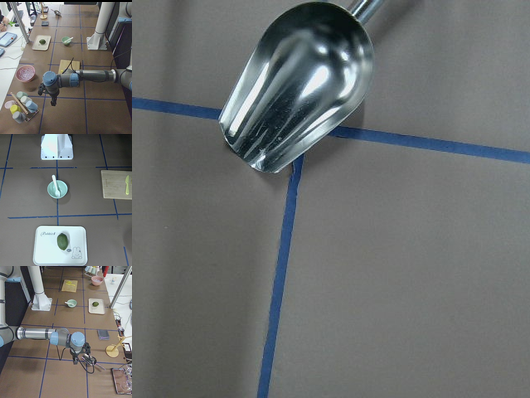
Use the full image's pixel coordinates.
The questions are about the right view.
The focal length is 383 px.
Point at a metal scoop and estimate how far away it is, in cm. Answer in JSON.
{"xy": [295, 92], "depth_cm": 32.8}
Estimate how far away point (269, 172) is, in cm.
34.4
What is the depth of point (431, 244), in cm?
34.7
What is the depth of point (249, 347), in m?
0.358
